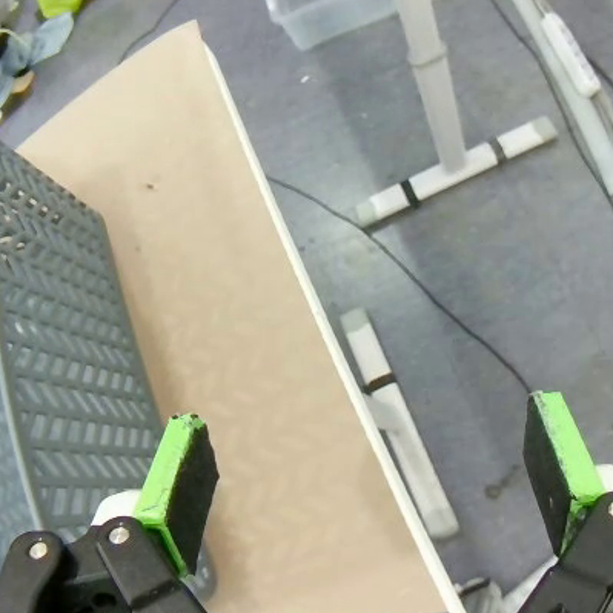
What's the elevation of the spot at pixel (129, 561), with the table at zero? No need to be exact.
0.20 m
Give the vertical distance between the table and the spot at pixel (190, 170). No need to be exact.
0.00 m
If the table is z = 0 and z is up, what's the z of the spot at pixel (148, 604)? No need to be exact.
0.21 m
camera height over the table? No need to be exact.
0.28 m
